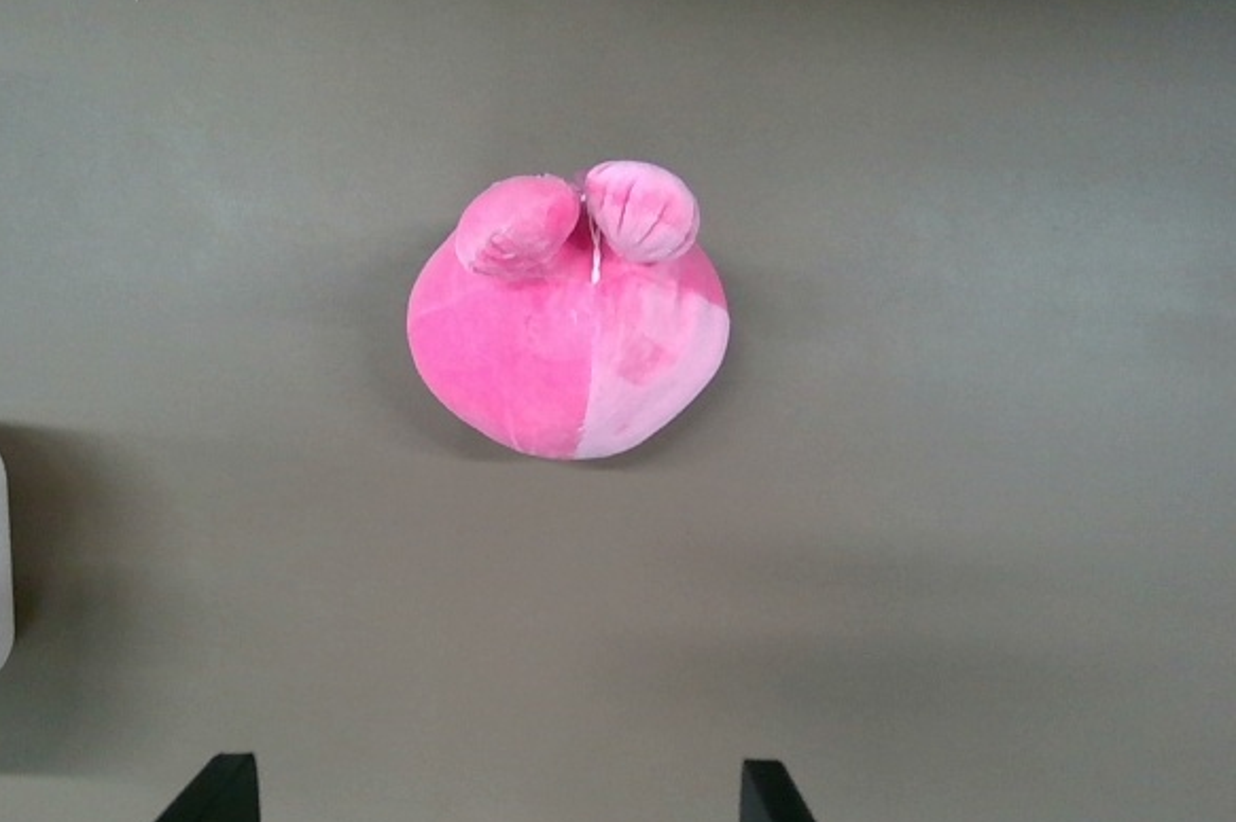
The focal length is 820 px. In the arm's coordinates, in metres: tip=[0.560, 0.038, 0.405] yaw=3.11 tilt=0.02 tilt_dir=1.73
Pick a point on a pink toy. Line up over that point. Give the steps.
Pink toy: pixel (569, 310)
Where the gripper would land: (539, 490)
Offset right in the picture ≈ 0.019 m
Offset up in the picture ≈ 0.111 m
Picture right, in the arm's axes = (cos(yaw), sin(yaw)) = (cos(3.11), sin(3.11)) = (-1.000, 0.032)
Picture up, in the arm's axes = (-sin(yaw), cos(yaw)) = (-0.032, -1.000)
Move = offset right × picture right + offset up × picture up = 0.019 × (-1.000, 0.032) + 0.111 × (-0.032, -1.000) = (-0.023, -0.110) m
New position = tip + move = (0.560, 0.038) + (-0.023, -0.110) = (0.537, -0.072) m
Length of the move = √((-0.023)² + (-0.110)²) = 0.112 m
Lined up already (within 0.02 m)? 0.112 ≥ 0.02, so no
